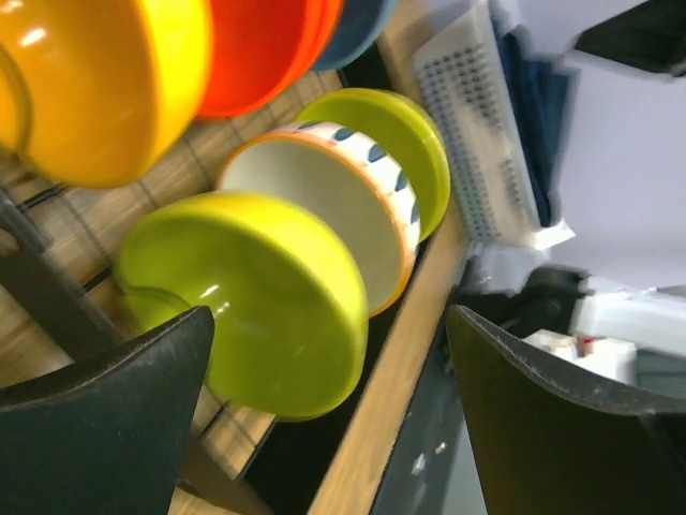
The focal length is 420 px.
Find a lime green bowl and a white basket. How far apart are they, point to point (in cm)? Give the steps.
Lime green bowl: pixel (277, 278), depth ≈ 17.4 cm
White basket: pixel (458, 69), depth ≈ 48.3 cm
Gap in the image plane ≈ 28.0 cm
Depth gap = 48.3 - 17.4 = 30.9 cm
Distance = √(gap in the image plane² + depth gap²) = √(28.0² + 30.9²) = 41.7 cm
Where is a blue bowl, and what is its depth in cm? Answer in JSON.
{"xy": [362, 20], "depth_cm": 25.7}
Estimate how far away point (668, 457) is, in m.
0.051
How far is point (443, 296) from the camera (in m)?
0.525
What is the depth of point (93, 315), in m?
0.138
